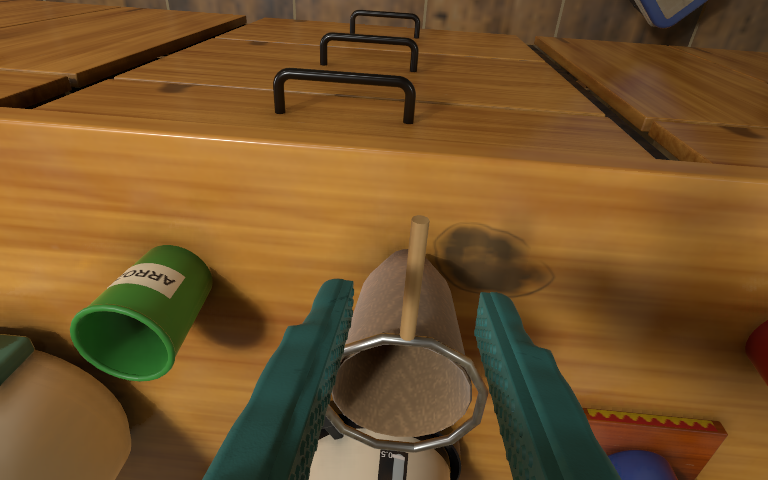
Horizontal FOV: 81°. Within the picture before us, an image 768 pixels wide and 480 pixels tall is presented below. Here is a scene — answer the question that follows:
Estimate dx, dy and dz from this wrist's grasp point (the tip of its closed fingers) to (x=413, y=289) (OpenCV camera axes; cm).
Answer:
(0.3, -0.1, 5.1)

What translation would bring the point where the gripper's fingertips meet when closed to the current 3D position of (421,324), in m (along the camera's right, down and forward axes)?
(0.010, 0.024, 0.096)

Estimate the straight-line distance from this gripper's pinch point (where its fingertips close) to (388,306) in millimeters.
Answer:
112

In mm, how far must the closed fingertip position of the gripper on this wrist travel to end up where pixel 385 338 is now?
77

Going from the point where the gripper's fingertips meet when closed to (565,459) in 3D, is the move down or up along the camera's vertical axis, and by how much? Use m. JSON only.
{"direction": "down", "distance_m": 0.017}

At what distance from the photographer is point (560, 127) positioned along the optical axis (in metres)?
0.433

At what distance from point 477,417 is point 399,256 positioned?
126 millimetres

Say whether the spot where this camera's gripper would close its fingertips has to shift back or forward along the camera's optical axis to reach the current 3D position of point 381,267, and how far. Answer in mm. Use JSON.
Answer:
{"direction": "forward", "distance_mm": 160}

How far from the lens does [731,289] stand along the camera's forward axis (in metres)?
0.364

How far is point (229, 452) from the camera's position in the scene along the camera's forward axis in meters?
0.082

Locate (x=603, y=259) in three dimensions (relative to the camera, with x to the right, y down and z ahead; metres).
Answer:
(0.173, 0.015, 0.358)

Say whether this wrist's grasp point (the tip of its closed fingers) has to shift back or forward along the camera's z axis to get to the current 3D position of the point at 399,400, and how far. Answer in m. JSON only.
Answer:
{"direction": "forward", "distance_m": 0.143}

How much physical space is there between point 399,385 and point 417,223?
16.3 cm

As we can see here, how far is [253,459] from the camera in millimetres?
80

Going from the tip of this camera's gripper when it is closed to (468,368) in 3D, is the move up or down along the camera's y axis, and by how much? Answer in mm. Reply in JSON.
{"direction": "down", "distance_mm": 45}

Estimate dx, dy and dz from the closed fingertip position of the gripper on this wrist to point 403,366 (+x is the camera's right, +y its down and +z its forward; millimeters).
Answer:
(3, 68, 165)

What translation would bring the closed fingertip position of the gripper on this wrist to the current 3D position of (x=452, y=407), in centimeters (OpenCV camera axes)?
(3.2, 8.1, 11.8)

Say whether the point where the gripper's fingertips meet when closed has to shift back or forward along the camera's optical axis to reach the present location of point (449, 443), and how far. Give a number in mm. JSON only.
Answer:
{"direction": "forward", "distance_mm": 114}

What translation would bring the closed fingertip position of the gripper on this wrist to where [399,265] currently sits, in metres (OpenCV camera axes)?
(0.000, -0.006, 0.154)

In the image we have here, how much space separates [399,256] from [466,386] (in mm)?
109
